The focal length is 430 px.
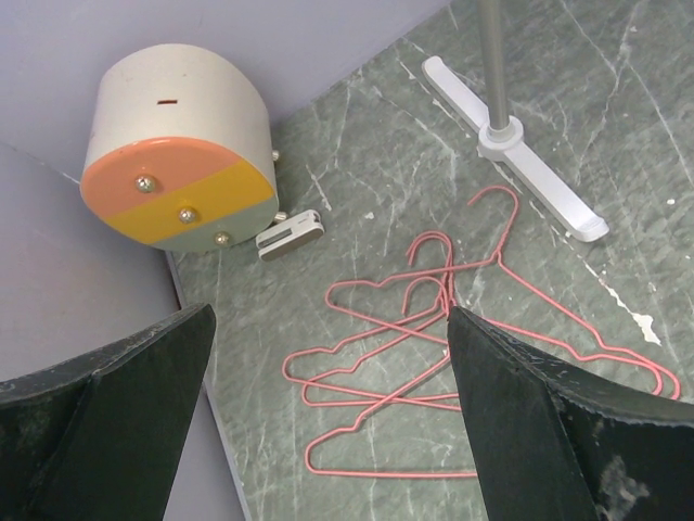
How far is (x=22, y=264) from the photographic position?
0.479m

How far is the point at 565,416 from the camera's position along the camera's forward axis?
0.247ft

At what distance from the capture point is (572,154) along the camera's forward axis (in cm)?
54.1

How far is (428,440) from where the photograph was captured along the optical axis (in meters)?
0.481

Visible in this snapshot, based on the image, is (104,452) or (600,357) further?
(600,357)

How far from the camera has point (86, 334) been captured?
501 millimetres

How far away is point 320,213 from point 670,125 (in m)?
0.464

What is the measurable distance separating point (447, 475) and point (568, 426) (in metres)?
0.441

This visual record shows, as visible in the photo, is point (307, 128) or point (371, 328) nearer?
point (371, 328)

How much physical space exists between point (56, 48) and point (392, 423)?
620 millimetres

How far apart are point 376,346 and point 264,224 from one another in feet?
0.806

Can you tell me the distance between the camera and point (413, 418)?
0.496 m

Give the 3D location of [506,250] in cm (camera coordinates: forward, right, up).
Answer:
(52.8, 20.0, 1.6)

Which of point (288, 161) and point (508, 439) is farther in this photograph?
point (288, 161)

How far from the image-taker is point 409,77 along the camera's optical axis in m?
0.685

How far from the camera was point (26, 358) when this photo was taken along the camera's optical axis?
1.370 feet

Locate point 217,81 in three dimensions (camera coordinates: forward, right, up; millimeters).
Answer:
(533, -162, 229)

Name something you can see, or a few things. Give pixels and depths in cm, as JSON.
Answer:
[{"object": "small white block", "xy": [290, 233], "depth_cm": 62.7}]
